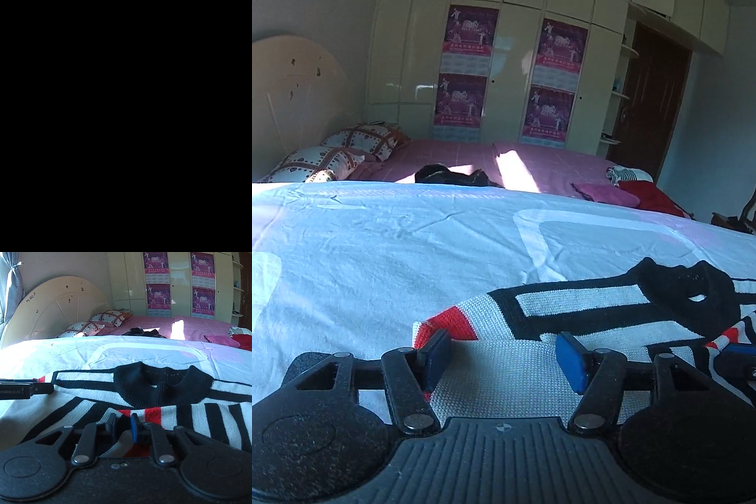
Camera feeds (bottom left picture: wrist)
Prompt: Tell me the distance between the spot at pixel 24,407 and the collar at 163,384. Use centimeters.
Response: 22.8 cm

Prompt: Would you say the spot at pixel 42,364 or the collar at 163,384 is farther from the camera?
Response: the spot at pixel 42,364

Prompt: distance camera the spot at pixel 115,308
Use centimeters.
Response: 242.5 cm

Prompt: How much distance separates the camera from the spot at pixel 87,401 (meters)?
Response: 0.197 m

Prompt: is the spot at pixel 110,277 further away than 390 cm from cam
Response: no

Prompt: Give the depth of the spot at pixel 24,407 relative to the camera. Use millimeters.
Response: 195 mm

